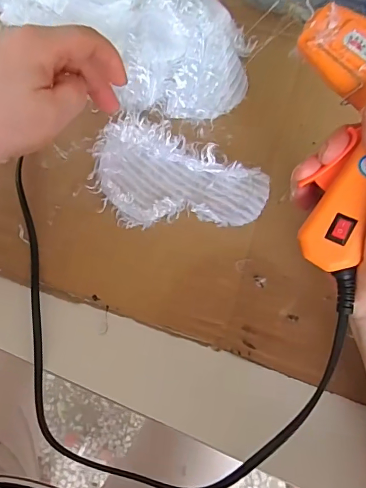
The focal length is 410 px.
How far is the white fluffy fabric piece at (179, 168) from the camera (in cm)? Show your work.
Opposite edges: (93, 149), (261, 214)
Physical span ≈ 13.6 cm
Span in pixels = sqrt((261 - 93)^2 + (214 - 149)^2) = 180 px
Depth = focal length * physical span / span in pixels = 410 * 13.6 / 180 = 31.0 cm
